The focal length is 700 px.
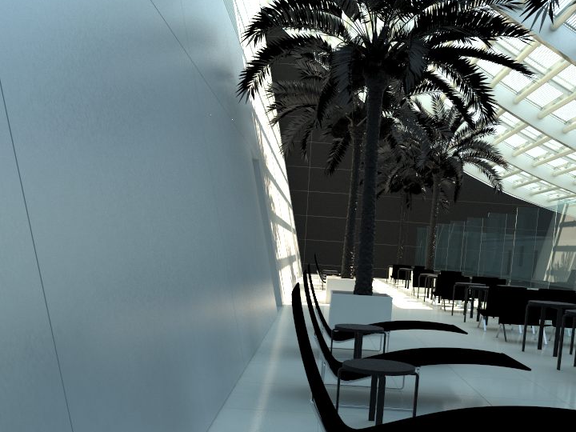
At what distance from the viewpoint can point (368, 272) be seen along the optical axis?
11.8 meters

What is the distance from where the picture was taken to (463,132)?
24744 millimetres

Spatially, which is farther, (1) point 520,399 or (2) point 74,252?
(1) point 520,399

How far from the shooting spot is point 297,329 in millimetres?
3356

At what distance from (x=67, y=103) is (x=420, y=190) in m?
30.5

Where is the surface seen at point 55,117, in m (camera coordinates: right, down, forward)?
(-0.97, -0.40, 3.07)

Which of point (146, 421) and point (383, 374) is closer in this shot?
point (146, 421)

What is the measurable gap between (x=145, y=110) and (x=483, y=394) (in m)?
4.27

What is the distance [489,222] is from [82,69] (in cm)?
1734

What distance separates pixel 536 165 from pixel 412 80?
820 inches

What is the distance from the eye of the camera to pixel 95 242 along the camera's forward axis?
3.24 metres

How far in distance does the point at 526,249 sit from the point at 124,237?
1458cm

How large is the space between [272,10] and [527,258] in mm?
8823

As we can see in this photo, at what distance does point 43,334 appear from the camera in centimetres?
245

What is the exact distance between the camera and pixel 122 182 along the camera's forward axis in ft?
12.9

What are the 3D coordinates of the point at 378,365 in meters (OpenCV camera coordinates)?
(0.68, 1.12, 5.16)

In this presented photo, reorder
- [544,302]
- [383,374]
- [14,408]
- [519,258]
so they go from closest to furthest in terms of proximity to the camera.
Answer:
[14,408] < [383,374] < [544,302] < [519,258]

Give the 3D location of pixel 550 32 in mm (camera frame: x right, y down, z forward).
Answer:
(6394, -4414, 17731)

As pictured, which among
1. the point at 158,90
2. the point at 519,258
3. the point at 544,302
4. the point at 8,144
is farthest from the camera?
the point at 519,258

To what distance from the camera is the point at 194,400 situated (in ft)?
15.3

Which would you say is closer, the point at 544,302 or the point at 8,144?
the point at 8,144

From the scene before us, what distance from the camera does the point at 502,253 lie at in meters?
19.5

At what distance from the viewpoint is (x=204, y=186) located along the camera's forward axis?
6.94 m
